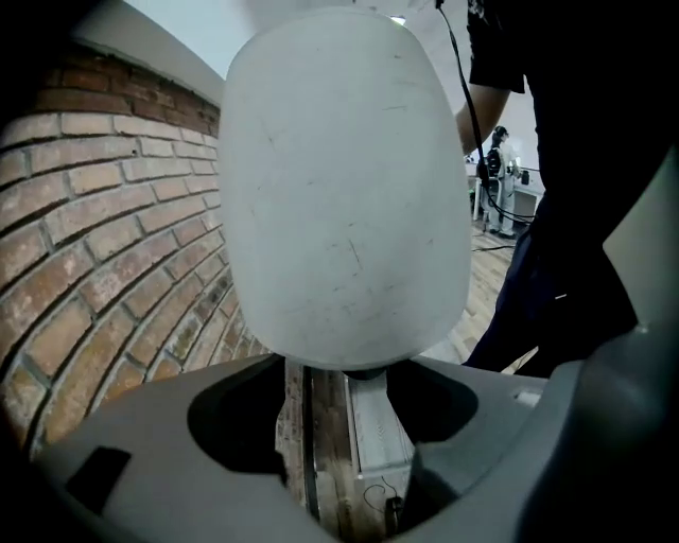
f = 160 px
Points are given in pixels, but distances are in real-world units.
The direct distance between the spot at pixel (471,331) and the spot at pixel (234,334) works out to 1.341 m.
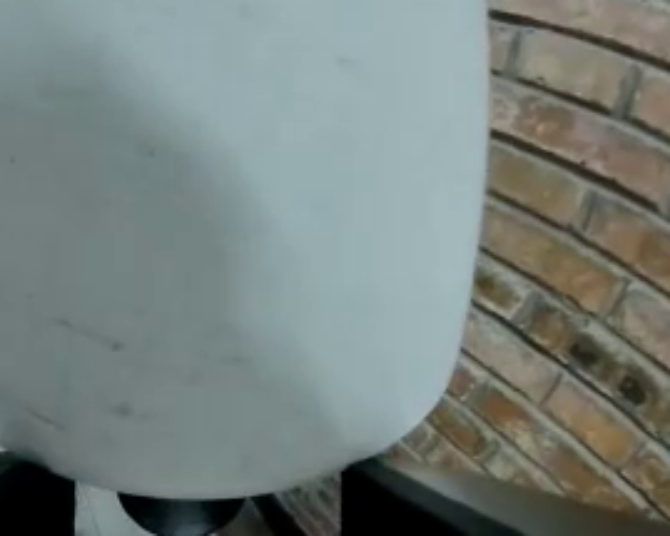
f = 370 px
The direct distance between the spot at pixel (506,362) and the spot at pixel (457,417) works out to 0.106 m.
